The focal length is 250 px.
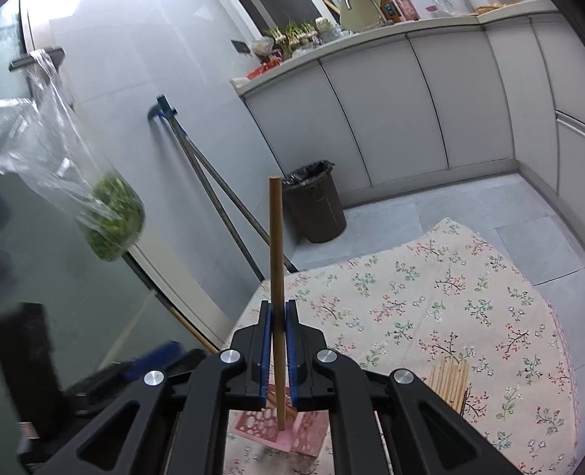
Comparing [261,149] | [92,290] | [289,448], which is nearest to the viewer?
[289,448]

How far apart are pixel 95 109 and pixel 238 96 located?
0.735 m

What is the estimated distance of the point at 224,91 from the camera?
90.5cm

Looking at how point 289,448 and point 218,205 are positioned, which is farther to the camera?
point 218,205

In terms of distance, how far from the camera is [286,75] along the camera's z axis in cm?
91.8

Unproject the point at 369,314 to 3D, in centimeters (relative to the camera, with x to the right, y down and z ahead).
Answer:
(12.7, 12.5, 37.4)

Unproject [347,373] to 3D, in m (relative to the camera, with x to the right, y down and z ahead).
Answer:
(0.018, 0.042, 0.066)

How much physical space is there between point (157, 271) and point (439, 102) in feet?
3.822

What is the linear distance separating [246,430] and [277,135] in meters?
1.145

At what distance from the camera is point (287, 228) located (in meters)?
1.157

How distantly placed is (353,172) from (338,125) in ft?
0.795

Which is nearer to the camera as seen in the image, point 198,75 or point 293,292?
point 293,292

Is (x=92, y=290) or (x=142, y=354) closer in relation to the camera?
(x=92, y=290)

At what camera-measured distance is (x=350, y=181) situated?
3.809ft

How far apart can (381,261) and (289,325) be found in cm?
39.0

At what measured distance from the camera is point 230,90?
95.3 cm

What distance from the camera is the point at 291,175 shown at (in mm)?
1153

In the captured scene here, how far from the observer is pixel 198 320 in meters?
0.457

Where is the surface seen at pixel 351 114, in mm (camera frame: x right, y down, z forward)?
(263, -541, 962)

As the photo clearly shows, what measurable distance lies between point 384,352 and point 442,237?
253 millimetres

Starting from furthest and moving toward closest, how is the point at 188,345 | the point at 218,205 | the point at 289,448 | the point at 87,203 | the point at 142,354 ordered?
the point at 218,205 > the point at 188,345 > the point at 142,354 > the point at 87,203 > the point at 289,448

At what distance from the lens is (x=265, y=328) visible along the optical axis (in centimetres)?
9.3

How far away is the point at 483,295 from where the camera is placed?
0.942 ft
